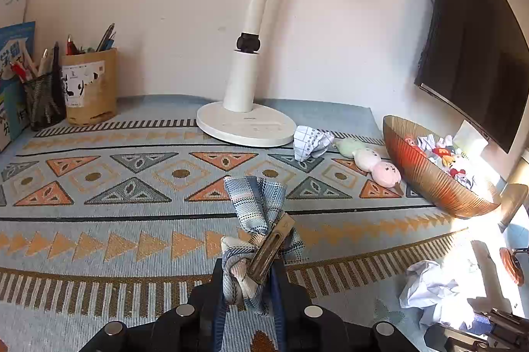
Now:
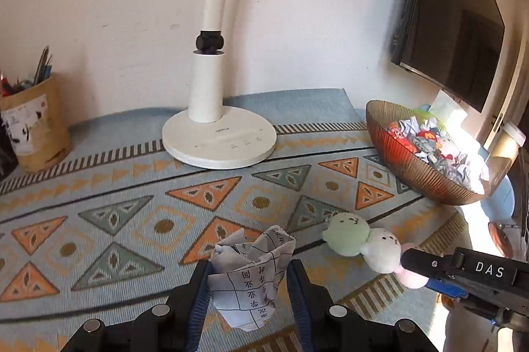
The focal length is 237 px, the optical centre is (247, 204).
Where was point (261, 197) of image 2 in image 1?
[272, 170]
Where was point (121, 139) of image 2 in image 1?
[161, 114]
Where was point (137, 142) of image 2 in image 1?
[175, 118]
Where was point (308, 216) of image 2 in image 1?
[311, 191]
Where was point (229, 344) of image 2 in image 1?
[208, 268]
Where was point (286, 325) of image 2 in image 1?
hidden
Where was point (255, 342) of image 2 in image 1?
hidden
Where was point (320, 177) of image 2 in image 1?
[330, 168]
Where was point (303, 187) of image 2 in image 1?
[312, 171]
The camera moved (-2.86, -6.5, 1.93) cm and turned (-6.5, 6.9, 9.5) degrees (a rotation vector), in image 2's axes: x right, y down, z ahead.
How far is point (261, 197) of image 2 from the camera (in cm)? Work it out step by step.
In image 1: (272, 170)
Lens distortion: small
Without the rotation = (272, 170) rotated by (6.5, -6.9, -9.5) degrees = (235, 141)
Shift in y = 141 - 197 = -56 px
Pixels from centre = 141 - 204 = -63 px
Depth = (focal length * move down - pixels from centre * move ahead) / shift = (237 * (-6.5) - (-63) * 1.93) / (-56) = (-1540.5 - (-121.59)) / (-56) = -1418.91 / (-56) = 25.3 cm
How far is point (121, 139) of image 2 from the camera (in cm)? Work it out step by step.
In image 1: (161, 114)
Lens distortion: too large to triangulate
Estimated depth ≈ 30.0 cm
